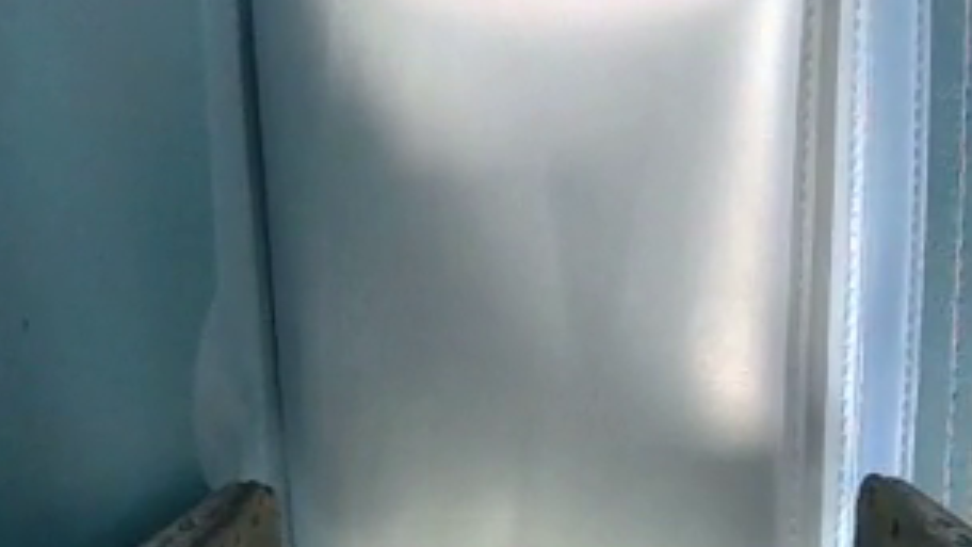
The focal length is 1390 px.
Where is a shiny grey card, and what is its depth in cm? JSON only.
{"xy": [541, 100], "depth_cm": 13.3}
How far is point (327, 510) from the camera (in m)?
0.150
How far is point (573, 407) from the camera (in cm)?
14.2
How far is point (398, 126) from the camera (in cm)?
13.6
